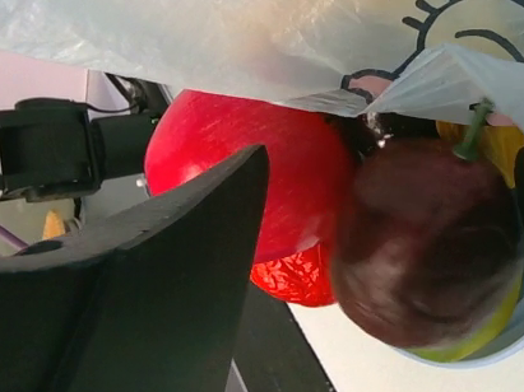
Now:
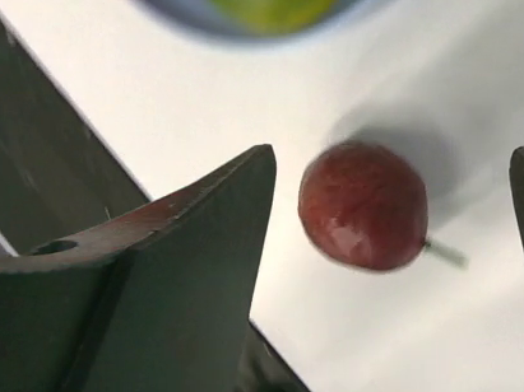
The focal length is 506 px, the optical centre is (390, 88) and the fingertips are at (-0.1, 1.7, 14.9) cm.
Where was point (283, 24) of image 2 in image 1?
[461, 355]
